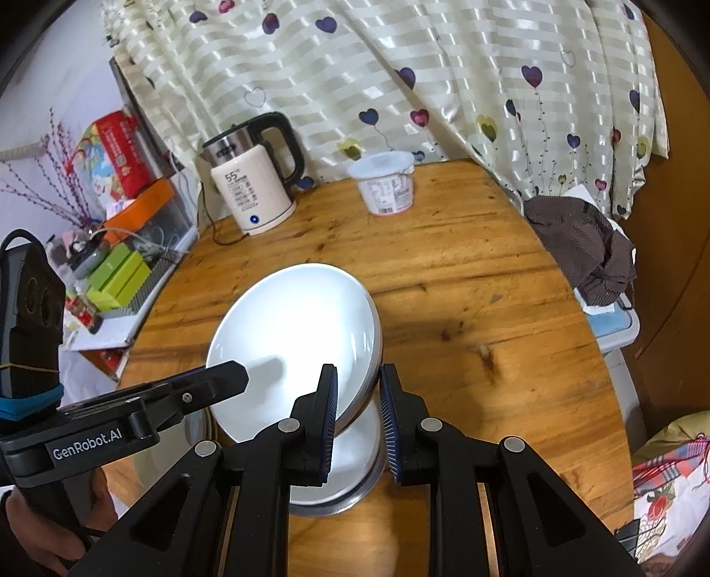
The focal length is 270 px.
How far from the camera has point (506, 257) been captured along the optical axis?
1.045 feet

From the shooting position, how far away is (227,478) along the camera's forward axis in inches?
2.39

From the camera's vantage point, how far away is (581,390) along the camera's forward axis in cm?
18.0

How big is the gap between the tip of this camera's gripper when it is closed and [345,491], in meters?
0.092

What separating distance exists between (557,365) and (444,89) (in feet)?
1.763

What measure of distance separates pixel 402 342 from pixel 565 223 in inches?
23.53

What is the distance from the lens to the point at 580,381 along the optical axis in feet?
0.612

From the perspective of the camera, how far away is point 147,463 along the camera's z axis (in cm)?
23.4

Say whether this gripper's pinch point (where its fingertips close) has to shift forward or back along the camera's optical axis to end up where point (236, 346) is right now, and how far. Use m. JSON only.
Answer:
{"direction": "forward", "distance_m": 0.038}

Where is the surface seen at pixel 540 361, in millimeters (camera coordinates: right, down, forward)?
(182, 59, 217)

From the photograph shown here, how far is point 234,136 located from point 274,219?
0.205 m

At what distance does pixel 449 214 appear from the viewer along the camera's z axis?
1.371ft

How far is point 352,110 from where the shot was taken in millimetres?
545

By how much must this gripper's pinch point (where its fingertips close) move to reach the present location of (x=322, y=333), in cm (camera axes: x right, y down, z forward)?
(-2.2, -1.6, 4.3)

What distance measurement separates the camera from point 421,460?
0.069 meters

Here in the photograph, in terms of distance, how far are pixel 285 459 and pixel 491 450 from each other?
0.203ft

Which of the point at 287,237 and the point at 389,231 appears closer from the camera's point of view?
the point at 389,231

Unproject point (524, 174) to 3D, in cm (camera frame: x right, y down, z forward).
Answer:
(45.2, -33.7, 56.4)

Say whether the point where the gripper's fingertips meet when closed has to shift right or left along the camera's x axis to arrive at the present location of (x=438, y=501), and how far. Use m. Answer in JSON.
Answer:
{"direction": "right", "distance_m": 0.019}

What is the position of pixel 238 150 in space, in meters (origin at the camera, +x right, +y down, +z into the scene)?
(-0.233, -0.304, 0.454)

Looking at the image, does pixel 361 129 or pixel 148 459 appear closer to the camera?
pixel 148 459

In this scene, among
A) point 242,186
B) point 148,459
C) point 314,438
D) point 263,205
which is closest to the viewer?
point 314,438

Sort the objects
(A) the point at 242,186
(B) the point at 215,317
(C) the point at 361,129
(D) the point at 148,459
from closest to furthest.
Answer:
(D) the point at 148,459 < (B) the point at 215,317 < (A) the point at 242,186 < (C) the point at 361,129

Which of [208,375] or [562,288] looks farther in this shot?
[562,288]

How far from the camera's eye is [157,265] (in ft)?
1.977

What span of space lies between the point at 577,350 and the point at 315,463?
0.909ft

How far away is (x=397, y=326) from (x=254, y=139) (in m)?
0.470
